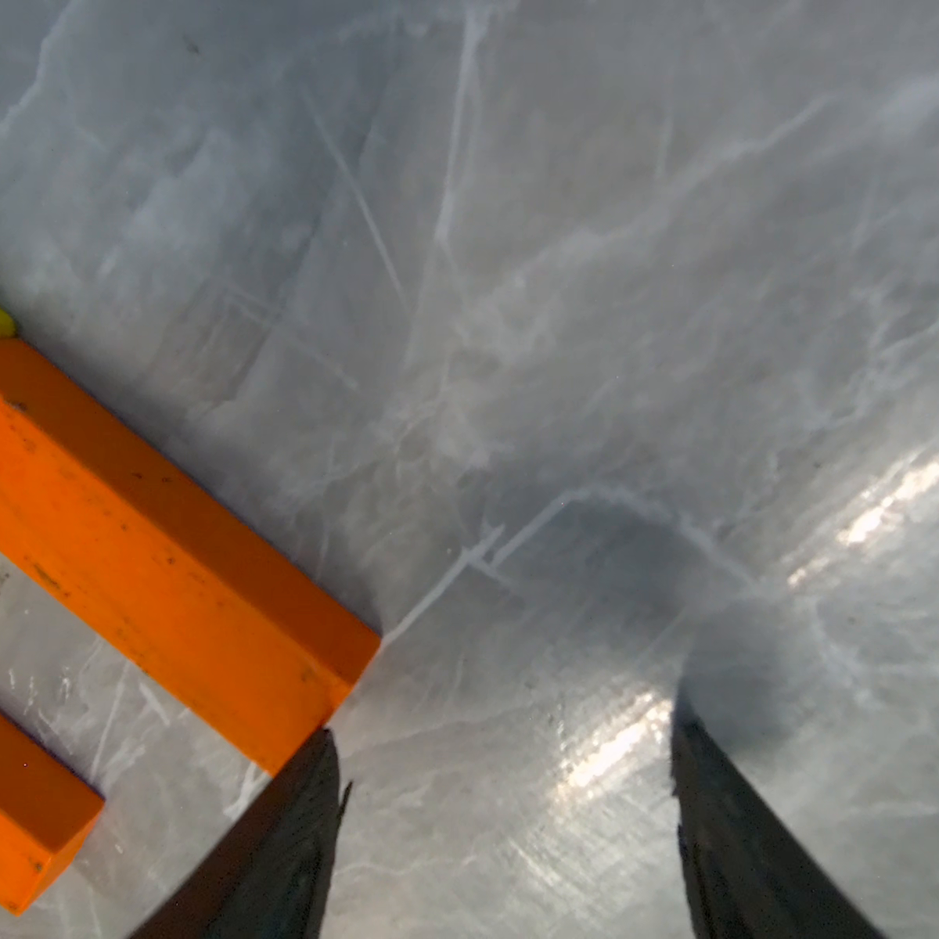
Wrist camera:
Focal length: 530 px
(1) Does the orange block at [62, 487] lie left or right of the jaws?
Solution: left
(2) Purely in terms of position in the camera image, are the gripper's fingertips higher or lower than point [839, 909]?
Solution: higher
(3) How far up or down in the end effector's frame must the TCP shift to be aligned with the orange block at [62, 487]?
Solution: 4.3 cm up
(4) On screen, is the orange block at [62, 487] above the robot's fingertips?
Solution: yes
